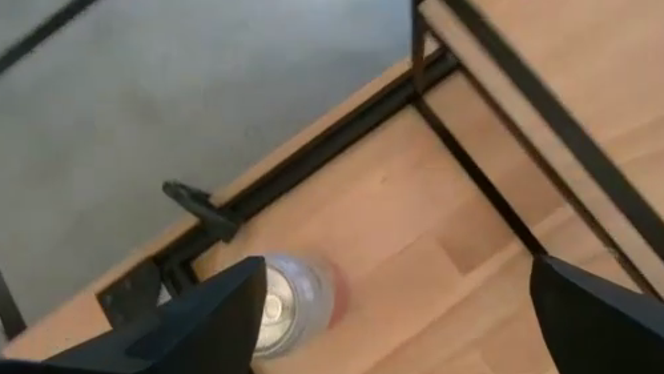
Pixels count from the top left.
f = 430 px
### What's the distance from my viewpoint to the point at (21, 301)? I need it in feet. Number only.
4

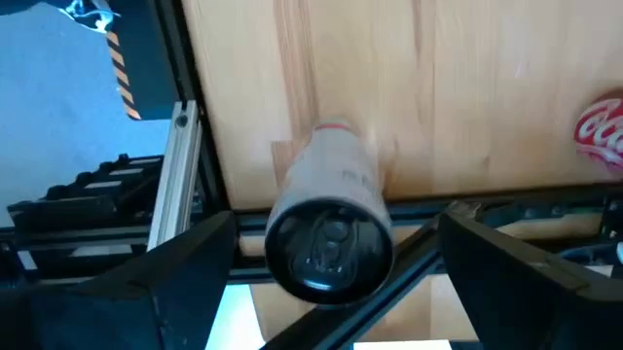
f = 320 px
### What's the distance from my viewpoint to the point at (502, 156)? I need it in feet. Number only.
1

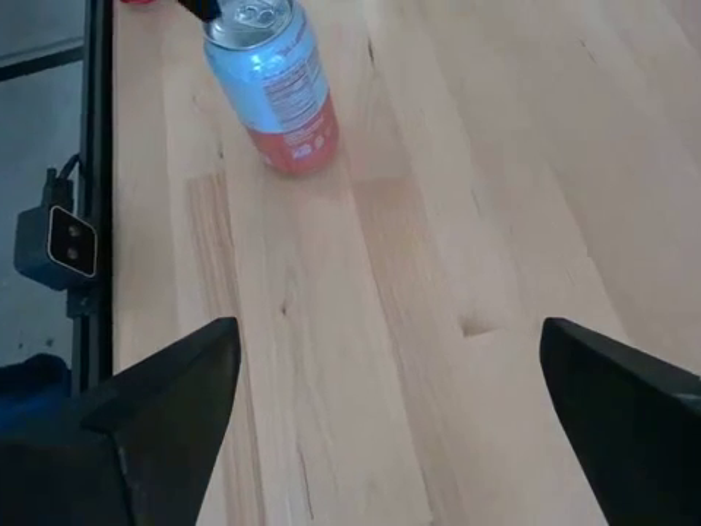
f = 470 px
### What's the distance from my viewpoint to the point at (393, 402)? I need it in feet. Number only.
1

